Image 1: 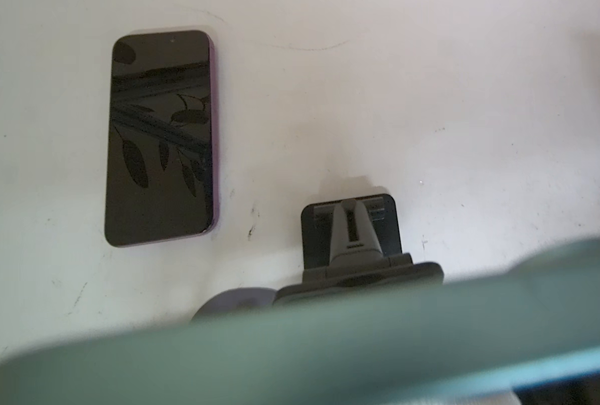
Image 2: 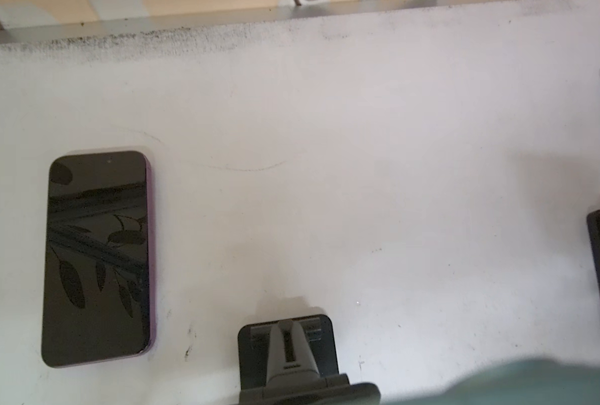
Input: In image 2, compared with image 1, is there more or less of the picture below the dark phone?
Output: less
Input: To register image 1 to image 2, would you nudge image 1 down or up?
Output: down
